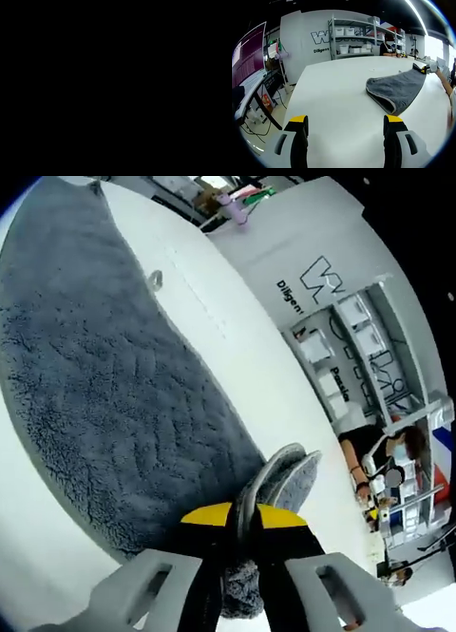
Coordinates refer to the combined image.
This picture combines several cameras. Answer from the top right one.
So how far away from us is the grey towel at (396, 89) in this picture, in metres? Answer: Approximately 0.218 metres.
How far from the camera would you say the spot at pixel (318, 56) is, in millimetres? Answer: 2253 millimetres or so.
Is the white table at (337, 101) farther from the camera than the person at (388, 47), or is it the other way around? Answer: I think the person.
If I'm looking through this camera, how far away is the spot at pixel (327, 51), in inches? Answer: I'd estimate 90.9 inches.
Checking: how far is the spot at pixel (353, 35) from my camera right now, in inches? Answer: Close to 72.8 inches.
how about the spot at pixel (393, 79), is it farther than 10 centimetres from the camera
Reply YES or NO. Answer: YES
